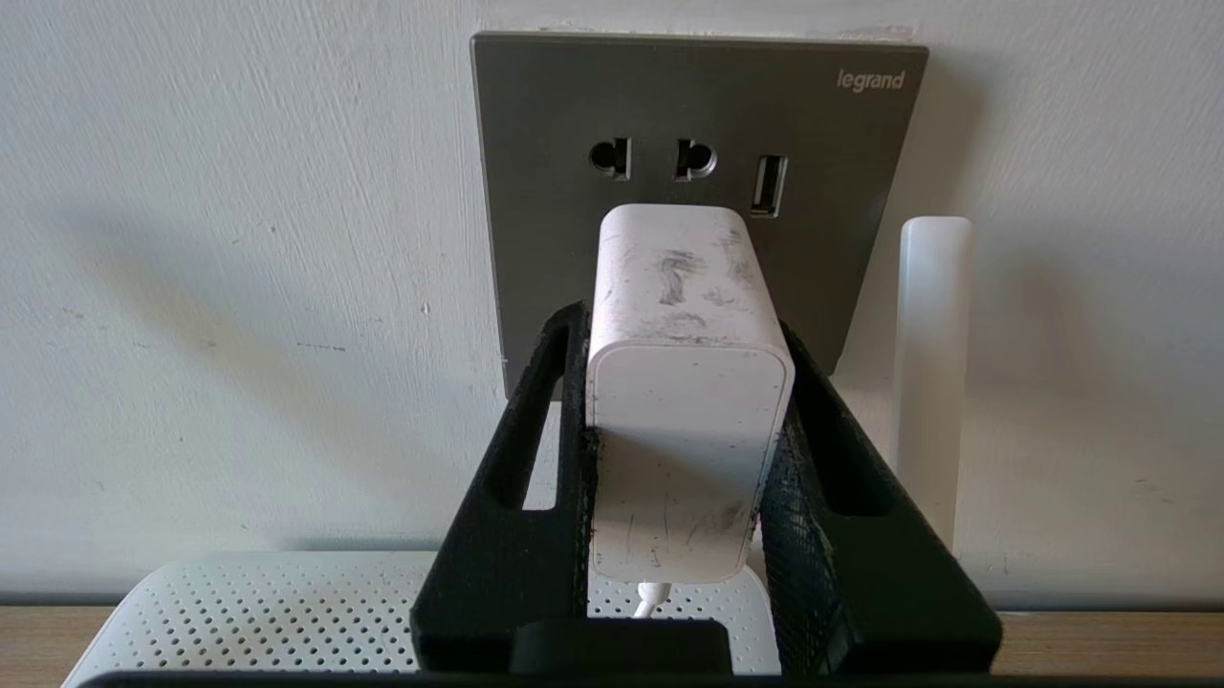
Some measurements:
Quick check: width of the adapter near x=684, y=381? (in cm)
=> 3.1cm
Which is the closer of the two, the adapter near x=684, y=381 or the router near x=287, y=611?
=> the adapter
Actual length of the adapter near x=684, y=381, please. (in cm)
=> 7.5cm
How far away does the wall socket near x=698, y=105 sit from the point where this was shot? (in cm)
=> 12.7cm
